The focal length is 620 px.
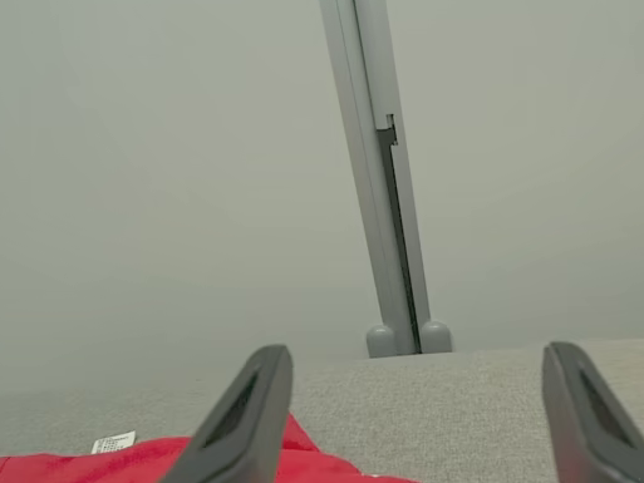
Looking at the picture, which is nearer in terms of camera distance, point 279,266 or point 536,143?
point 536,143

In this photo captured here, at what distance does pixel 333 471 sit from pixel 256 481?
0.218 m

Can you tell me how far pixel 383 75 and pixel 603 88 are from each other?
0.240m

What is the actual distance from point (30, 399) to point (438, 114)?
491 millimetres

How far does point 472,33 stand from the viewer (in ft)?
2.198

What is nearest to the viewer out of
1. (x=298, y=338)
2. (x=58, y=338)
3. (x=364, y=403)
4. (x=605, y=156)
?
(x=364, y=403)

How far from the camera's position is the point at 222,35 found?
0.739 meters

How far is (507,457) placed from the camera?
1.004 ft

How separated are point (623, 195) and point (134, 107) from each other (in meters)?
0.582

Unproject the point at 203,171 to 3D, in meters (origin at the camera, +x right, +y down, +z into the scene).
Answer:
(-0.141, -0.083, 0.794)

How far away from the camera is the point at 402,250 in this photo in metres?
0.788

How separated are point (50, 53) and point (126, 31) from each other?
0.328ft

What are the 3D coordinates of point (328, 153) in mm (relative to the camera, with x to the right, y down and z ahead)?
(9, -102, 752)

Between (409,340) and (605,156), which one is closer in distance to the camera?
(605,156)

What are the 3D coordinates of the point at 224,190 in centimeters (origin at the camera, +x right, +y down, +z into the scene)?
(-11.9, -6.1, 79.7)

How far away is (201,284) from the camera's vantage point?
846 mm

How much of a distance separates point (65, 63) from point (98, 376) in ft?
1.409

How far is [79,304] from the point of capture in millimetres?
899

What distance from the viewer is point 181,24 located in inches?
29.33

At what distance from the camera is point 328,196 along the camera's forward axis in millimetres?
768

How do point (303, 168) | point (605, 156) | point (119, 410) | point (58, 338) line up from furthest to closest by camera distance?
point (58, 338), point (303, 168), point (605, 156), point (119, 410)

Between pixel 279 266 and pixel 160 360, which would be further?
pixel 160 360

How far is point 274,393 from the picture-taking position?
94 mm
